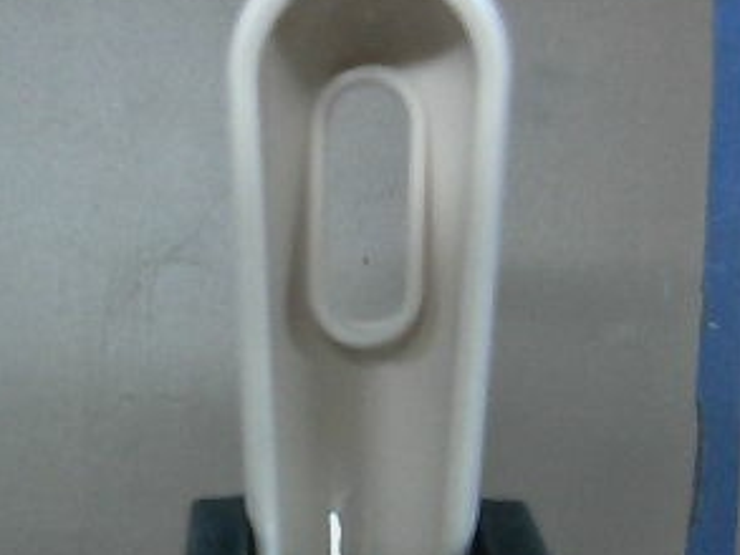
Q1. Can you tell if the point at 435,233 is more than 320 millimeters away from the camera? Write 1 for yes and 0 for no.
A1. 0

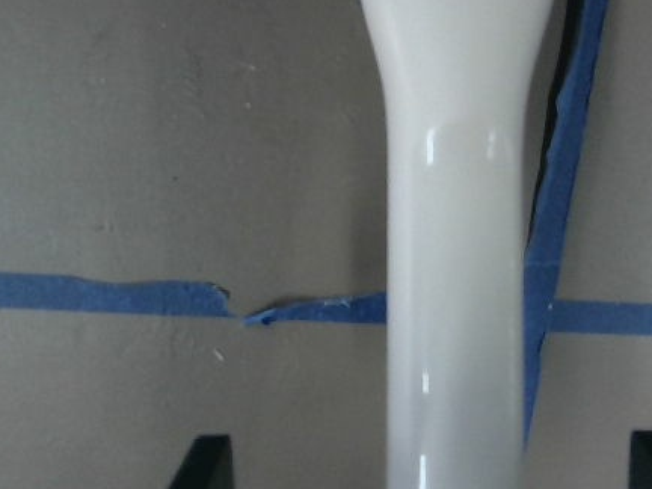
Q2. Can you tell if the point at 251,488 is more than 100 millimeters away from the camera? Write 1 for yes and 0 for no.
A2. 1

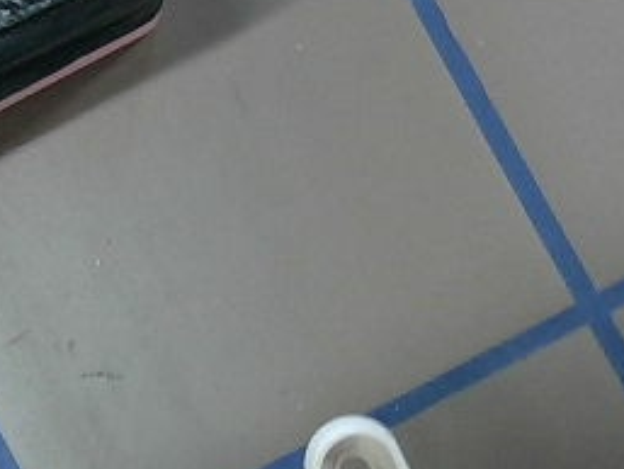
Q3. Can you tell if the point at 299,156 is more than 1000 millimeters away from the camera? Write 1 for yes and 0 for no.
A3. 0

